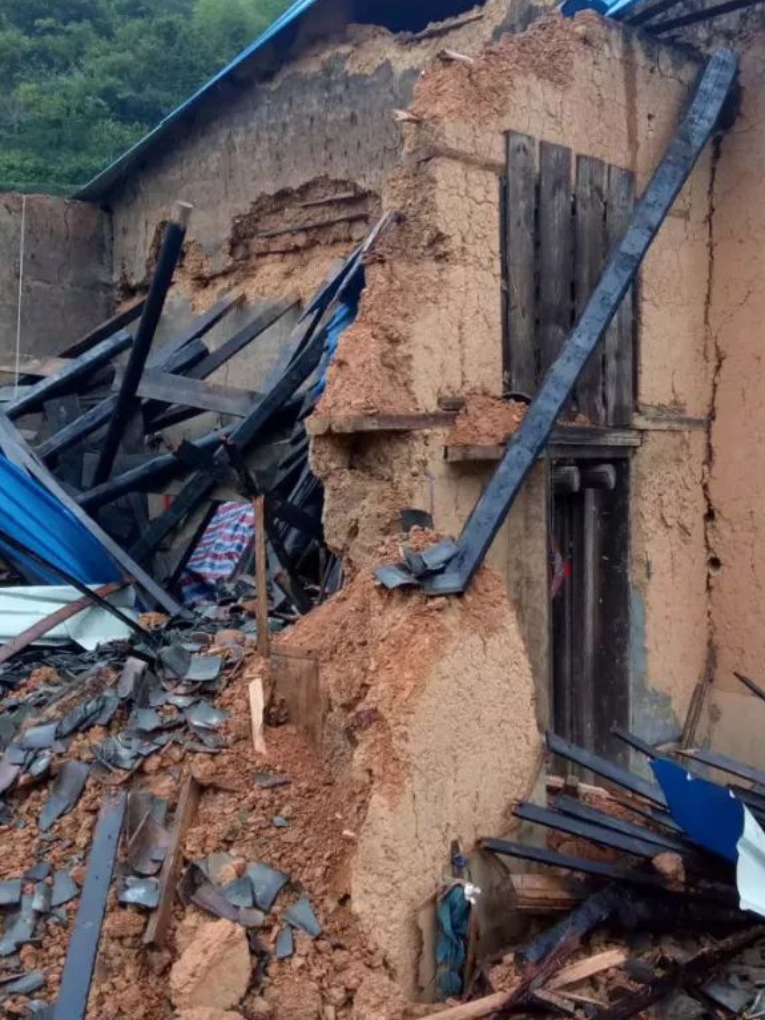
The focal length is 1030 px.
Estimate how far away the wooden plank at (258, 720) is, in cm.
476.6
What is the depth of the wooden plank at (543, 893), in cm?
458.6
